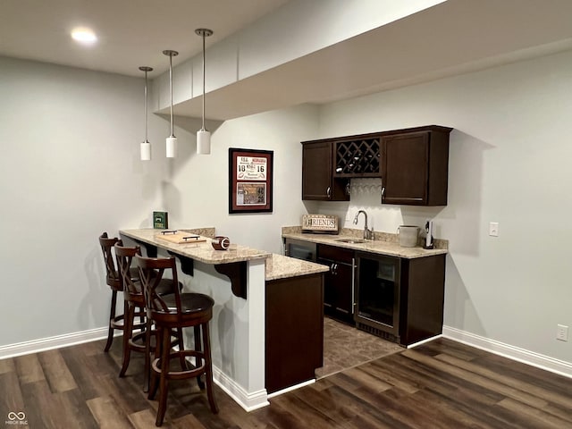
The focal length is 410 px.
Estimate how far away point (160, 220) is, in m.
4.156
